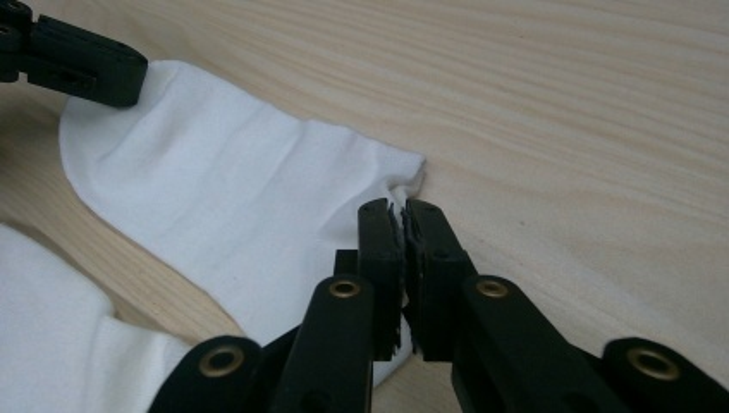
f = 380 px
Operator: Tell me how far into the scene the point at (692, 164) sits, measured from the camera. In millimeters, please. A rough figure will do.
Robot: About 137mm.
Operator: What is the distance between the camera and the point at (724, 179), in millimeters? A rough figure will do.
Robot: About 132mm.
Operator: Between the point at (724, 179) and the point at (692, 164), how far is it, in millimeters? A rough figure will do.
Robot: About 11mm.
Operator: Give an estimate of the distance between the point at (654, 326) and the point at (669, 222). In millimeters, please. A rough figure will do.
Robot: About 38mm.
